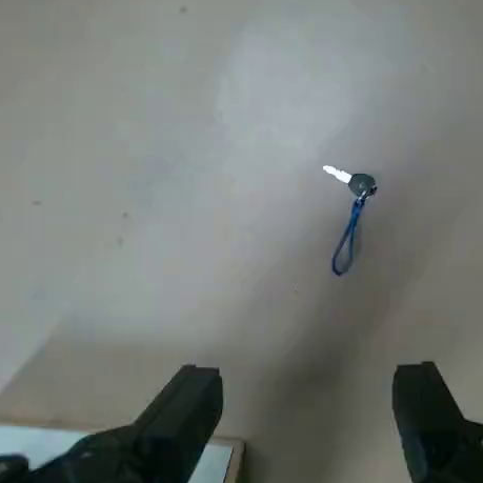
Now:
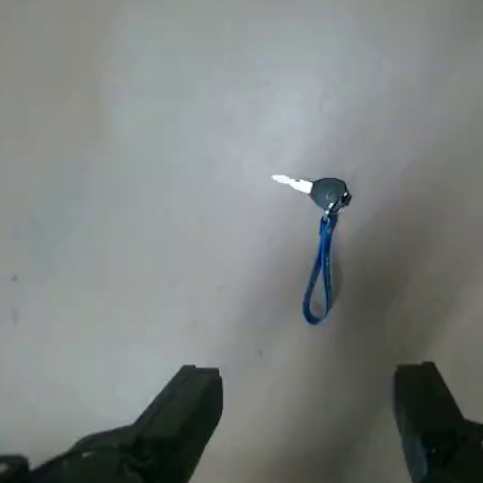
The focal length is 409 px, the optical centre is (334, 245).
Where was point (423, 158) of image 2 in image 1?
[431, 166]
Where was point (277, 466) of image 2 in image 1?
[296, 377]
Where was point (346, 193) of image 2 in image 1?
[374, 185]
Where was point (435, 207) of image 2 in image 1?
[434, 202]
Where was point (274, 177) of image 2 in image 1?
[324, 167]
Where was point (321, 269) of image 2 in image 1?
[348, 237]
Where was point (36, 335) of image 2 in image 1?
[133, 260]
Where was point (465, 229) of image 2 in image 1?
[453, 220]
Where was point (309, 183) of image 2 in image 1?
[349, 175]
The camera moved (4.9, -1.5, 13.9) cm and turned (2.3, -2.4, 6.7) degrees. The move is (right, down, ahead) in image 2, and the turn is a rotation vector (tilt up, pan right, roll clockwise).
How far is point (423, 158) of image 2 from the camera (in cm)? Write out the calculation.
Same point in image 1: (431, 166)
Lens distortion: small
Corrected for the turn = (431, 166) rotated by (-2.3, 2.4, -6.7) degrees = (439, 170)
Disparity in x = 439 − 423 = 16 px
Pixels from centre = 439 − 334 = 105 px
Depth = (focal length × move right − pixels from centre × move ahead) / disparity = (409 × 4.9 − 105 × 13.9) / 16 = (2004.1 − 1459.5) / 16 = 544.6 / 16 = 34.0 cm
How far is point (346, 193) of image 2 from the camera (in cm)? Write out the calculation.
Same point in image 1: (374, 185)
Lens distortion: small
Corrected for the turn = (374, 185) rotated by (-2.3, 2.4, -6.7) degrees = (385, 196)
Disparity in x = 385 − 346 = 39 px
Pixels from centre = 385 − 334 = 51 px
Depth = (focal length × move right − pixels from centre × move ahead) / disparity = (409 × 4.9 − 51 × 13.9) / 39 = (2004.1 − 708.9) / 39 = 1295.2 / 39 = 33.2 cm
